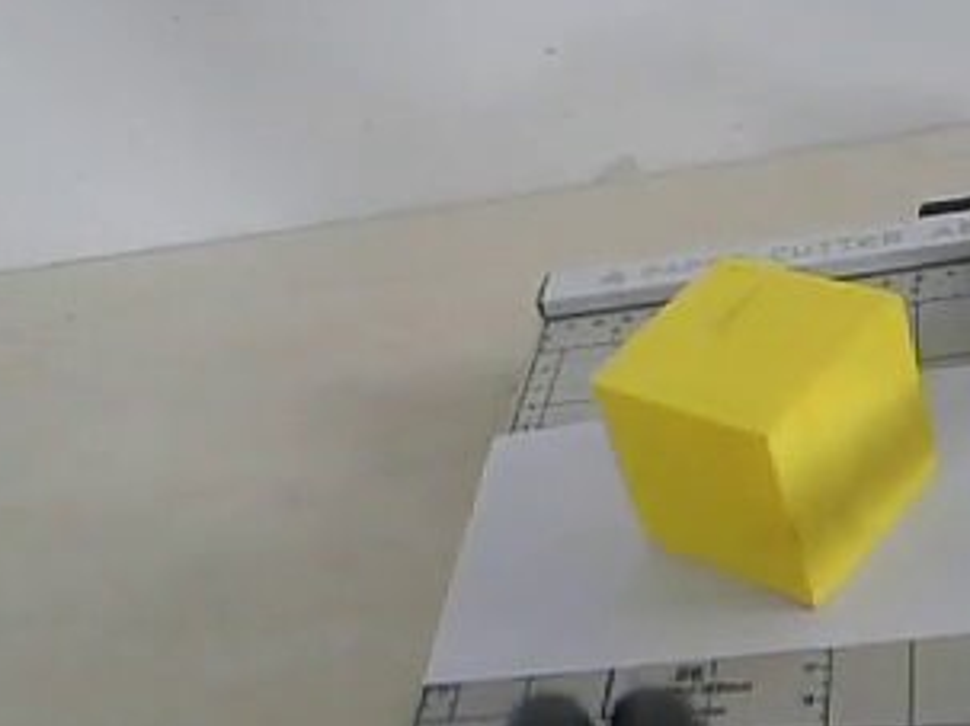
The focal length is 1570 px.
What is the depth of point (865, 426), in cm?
40.2
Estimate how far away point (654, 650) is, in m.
0.415
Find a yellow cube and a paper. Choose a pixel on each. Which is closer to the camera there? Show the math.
Yellow cube: pixel (766, 417), depth ≈ 37.8 cm
Paper: pixel (561, 593), depth ≈ 44.4 cm
Compare the depths: 37.8 < 44.4
Closer: yellow cube
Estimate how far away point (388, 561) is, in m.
0.541
